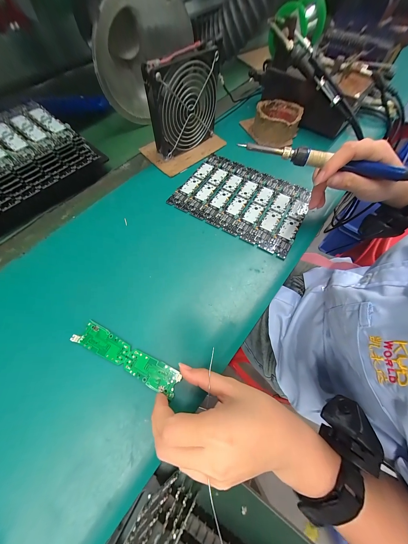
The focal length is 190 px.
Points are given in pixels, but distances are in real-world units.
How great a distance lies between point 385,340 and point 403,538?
0.518 feet

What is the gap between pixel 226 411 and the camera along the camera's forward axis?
0.494ft

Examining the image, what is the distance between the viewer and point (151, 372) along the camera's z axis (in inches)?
7.90

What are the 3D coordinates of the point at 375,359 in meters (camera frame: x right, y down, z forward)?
(0.154, 0.078, 0.170)

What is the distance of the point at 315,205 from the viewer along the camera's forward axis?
24.7 centimetres

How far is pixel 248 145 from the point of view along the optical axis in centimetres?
23.3

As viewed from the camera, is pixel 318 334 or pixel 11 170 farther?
pixel 318 334

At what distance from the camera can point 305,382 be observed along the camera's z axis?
33.6cm

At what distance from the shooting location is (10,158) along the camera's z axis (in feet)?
0.823

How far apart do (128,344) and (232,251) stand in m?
0.178

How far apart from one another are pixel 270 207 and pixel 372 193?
122 millimetres

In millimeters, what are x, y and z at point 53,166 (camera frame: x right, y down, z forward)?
(-220, -155, 277)

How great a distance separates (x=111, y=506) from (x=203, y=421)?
12.1 cm

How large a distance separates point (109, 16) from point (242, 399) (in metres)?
0.532

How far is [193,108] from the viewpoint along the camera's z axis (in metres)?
0.305

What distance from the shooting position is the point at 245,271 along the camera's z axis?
0.846ft

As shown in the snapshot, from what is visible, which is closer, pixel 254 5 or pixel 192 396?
pixel 192 396

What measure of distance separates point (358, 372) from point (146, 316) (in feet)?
0.804

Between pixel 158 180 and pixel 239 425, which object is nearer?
pixel 239 425

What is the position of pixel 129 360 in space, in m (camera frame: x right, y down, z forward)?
(-0.081, 0.096, 0.205)

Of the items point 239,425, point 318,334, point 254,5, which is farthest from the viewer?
point 254,5

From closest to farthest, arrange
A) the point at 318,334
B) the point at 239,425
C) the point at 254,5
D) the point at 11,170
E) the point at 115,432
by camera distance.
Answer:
the point at 239,425, the point at 115,432, the point at 11,170, the point at 318,334, the point at 254,5

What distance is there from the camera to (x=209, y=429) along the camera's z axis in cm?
13.8
